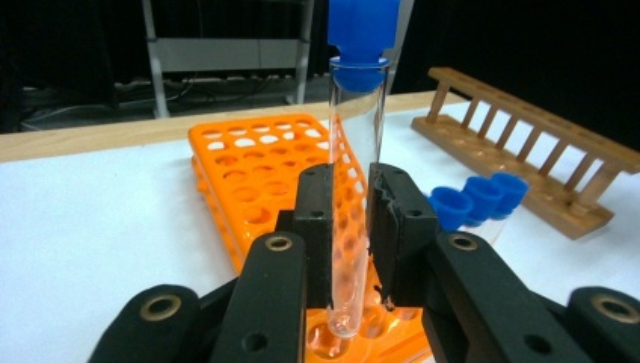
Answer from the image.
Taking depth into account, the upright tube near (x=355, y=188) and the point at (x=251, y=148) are 20 cm apart.
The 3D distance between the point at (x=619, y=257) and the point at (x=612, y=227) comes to 5 cm.
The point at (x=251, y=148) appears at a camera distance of 27 cm.
